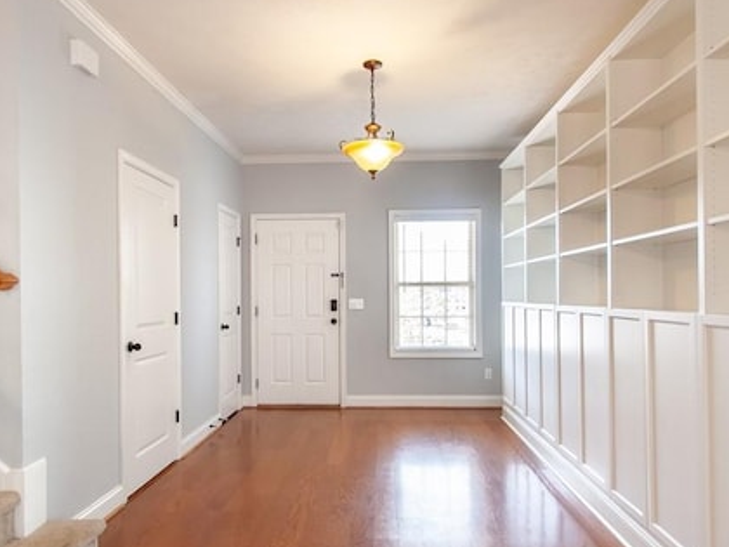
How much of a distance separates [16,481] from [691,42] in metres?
3.68

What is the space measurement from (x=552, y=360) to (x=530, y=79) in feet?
6.38

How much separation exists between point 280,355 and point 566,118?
3580 mm

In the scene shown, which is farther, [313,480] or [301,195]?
[301,195]

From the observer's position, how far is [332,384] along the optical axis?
5.48 metres

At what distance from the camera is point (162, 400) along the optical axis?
3465mm

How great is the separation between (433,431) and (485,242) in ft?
6.78

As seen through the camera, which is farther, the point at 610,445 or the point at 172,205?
the point at 172,205

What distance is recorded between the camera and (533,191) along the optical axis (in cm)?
419

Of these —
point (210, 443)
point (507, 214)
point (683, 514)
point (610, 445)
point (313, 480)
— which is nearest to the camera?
point (683, 514)

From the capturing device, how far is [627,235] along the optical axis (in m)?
2.72

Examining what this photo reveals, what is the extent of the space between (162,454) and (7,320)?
5.52 ft

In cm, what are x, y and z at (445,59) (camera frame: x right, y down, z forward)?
(50, -133, 329)

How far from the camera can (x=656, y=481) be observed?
226cm

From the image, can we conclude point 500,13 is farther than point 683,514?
Yes

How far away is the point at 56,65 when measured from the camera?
8.03 ft

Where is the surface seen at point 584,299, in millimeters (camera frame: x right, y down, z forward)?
(1476, 180, 3506)

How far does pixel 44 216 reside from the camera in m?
2.33

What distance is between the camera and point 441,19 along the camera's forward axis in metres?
2.82

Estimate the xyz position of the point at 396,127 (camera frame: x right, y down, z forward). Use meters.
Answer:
(0.28, -1.29, 4.63)

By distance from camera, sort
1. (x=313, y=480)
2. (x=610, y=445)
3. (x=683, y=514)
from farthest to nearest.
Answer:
(x=313, y=480), (x=610, y=445), (x=683, y=514)

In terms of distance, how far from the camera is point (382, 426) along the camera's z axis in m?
4.68

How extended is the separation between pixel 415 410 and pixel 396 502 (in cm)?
239
